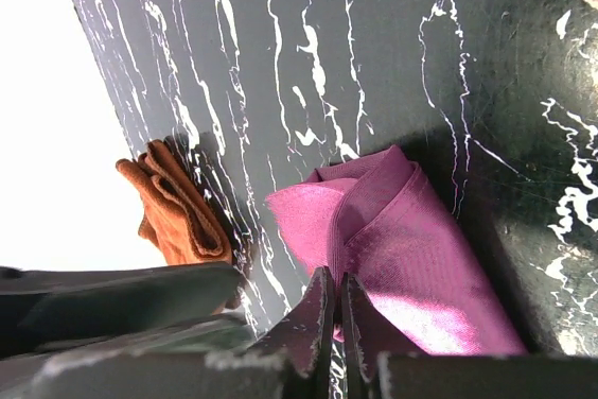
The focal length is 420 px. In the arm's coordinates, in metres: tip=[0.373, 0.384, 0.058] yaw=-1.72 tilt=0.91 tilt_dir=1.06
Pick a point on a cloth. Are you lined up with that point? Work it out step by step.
Cloth: pixel (368, 218)
Where the gripper would land if lowered straight down: (421, 234)
Gap right in the image ≈ 0.003 m
Gap up in the image ≈ 0.023 m
Image right, in the arm's axes = (cos(yaw), sin(yaw)) = (cos(-1.72), sin(-1.72)) = (-0.149, -0.989)
Image up, in the arm's axes = (-sin(yaw), cos(yaw)) = (0.989, -0.149)
Move = gap right × image right + gap up × image up = 0.003 × (-0.149, -0.989) + 0.023 × (0.989, -0.149) = (0.022, -0.006) m
Target = tip + move = (0.373, 0.384) + (0.022, -0.006) = (0.395, 0.378) m
Distance to move = √(0.022² + (-0.006)²) = 0.023 m
Lined up (within 0.02 m)? 0.023 ≥ 0.02, so no
